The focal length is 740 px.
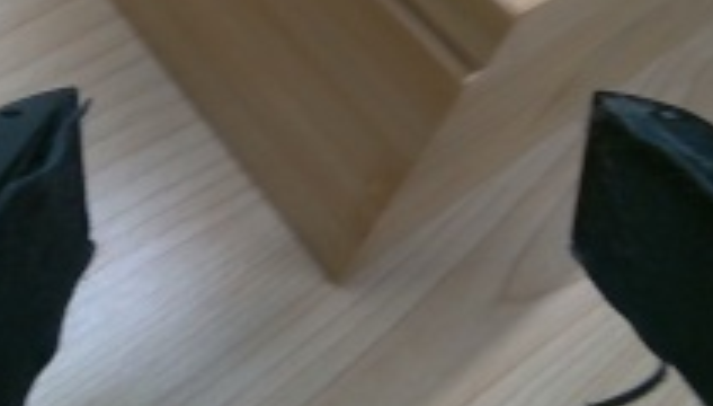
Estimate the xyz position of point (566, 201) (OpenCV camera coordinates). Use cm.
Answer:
(5.1, -0.1, 19.0)

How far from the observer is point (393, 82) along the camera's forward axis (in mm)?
114

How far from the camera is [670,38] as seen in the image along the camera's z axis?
202mm

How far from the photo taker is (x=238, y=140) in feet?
0.54

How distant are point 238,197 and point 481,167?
5.5 cm

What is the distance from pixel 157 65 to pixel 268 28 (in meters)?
0.06

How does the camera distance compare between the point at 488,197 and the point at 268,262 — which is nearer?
the point at 268,262

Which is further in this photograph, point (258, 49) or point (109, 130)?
point (109, 130)

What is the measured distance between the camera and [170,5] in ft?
0.52

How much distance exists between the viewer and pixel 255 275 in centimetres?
16.0

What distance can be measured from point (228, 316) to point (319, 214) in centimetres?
2.9

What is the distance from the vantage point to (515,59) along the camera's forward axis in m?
0.11

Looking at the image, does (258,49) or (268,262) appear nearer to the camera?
(258,49)

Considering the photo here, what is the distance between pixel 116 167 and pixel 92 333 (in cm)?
3.8

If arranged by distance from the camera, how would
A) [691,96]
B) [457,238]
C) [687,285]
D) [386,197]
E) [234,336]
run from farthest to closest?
[691,96], [457,238], [234,336], [386,197], [687,285]

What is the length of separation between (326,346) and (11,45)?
0.342 ft

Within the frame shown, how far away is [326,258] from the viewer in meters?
0.16

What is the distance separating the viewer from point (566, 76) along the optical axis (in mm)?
143

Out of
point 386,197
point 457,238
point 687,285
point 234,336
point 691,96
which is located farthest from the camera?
point 691,96

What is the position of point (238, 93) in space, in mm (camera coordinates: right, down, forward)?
(-25, -23, 154)

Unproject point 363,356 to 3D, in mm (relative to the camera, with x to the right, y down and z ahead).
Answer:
(1, 32, 158)

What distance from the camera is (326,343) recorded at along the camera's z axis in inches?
6.19

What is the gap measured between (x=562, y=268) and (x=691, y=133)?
3.75 inches
